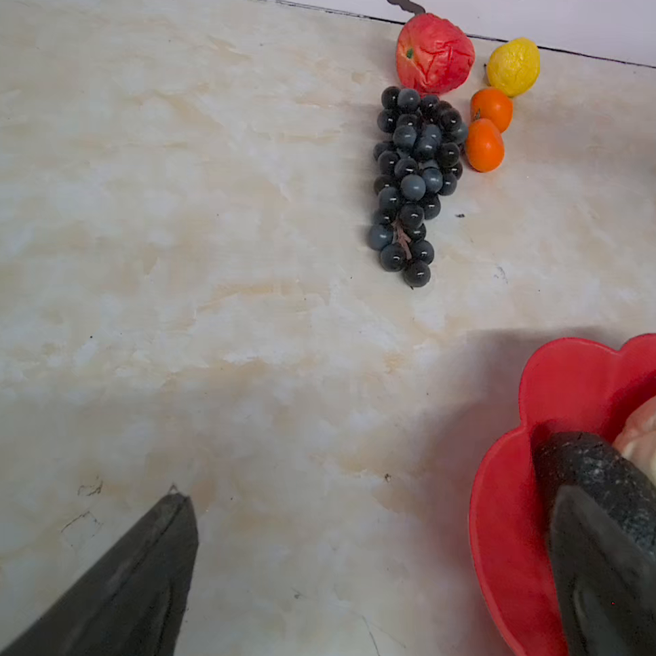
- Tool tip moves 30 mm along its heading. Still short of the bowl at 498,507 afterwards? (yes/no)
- yes
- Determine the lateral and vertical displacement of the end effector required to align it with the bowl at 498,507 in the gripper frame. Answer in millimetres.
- 62 mm right, then 104 mm down
